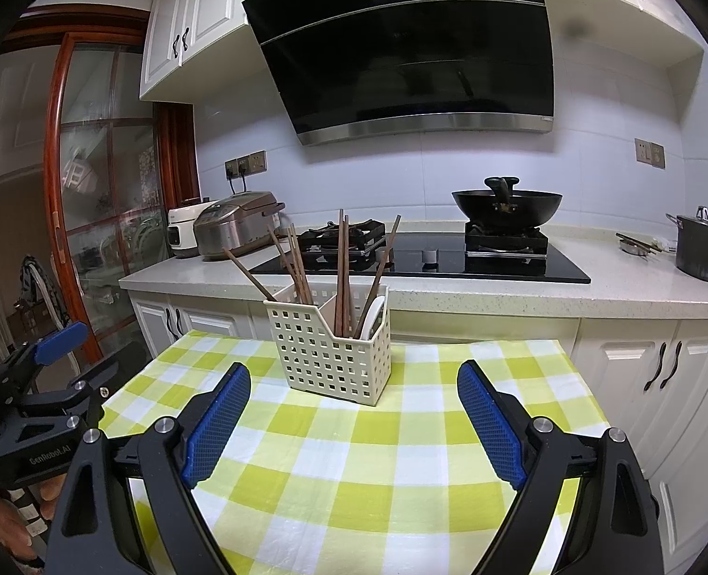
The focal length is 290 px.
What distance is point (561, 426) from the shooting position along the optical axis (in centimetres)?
26.4

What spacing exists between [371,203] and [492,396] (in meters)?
1.05

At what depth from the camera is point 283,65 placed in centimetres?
73.3

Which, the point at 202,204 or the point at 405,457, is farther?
the point at 202,204

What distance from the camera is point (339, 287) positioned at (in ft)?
1.29

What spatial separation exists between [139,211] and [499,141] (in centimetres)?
166.7

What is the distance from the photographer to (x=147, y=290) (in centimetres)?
85.0

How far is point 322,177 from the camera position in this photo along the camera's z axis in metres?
1.11

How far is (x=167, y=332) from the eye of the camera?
3.003 ft

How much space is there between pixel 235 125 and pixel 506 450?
1500mm

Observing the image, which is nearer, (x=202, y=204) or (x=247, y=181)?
(x=202, y=204)

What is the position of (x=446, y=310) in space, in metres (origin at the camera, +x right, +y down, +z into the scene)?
(0.160, 0.039, 0.480)

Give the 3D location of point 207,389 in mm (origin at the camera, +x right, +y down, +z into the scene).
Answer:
(-247, 172, 419)

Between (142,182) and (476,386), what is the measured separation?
5.490 feet

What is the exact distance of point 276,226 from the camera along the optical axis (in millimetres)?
1072

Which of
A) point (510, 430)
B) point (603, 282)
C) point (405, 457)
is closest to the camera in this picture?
point (510, 430)

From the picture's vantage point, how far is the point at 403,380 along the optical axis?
41.4 centimetres

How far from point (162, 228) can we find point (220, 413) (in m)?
1.72

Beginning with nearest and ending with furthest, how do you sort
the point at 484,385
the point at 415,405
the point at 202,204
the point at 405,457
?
the point at 484,385 < the point at 405,457 < the point at 415,405 < the point at 202,204

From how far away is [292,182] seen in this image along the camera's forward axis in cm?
115.9

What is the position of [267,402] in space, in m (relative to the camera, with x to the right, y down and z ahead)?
(-0.128, 0.170, 0.390)

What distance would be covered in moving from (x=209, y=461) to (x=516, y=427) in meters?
0.09

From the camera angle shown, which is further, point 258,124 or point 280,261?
point 258,124
